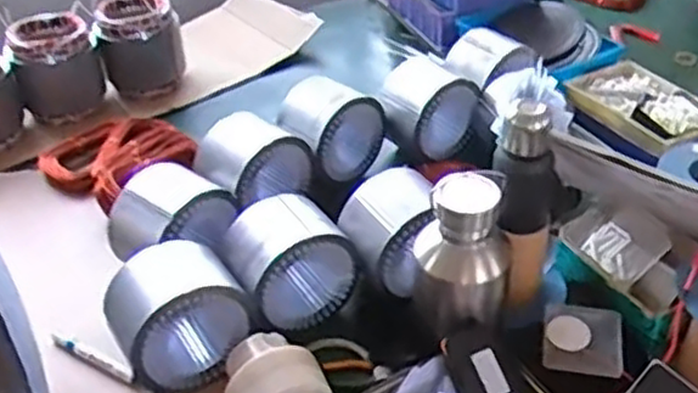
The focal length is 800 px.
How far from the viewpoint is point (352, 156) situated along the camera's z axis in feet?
4.322

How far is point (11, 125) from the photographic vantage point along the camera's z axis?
1.434 meters

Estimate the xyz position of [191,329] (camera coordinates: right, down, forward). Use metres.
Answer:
(-0.214, 0.181, 1.096)

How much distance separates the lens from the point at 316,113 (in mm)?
1304

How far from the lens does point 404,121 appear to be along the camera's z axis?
135.1cm

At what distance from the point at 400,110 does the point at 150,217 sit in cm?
45.7

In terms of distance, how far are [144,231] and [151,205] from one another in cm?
4.0

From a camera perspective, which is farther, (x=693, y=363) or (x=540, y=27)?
(x=540, y=27)

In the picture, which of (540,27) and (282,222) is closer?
(282,222)

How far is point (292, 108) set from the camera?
4.204 feet

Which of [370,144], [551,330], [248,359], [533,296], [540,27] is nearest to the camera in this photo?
[248,359]

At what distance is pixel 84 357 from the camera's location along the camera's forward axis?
3.468 ft

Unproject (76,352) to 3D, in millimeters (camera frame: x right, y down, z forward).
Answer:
(-356, 204, 1059)

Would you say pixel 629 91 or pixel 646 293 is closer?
pixel 646 293

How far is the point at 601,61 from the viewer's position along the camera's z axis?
1530 mm

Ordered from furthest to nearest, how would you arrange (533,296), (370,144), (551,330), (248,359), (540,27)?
(540,27) > (370,144) > (533,296) > (551,330) > (248,359)

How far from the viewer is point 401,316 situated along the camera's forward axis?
1.078 m

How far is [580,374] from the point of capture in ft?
3.203

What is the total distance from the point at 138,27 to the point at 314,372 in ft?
2.786

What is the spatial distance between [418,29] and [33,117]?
836mm

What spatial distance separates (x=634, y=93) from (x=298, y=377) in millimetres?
899

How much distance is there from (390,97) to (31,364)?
26.06 inches

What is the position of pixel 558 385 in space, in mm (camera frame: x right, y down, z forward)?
(259, 232, 964)
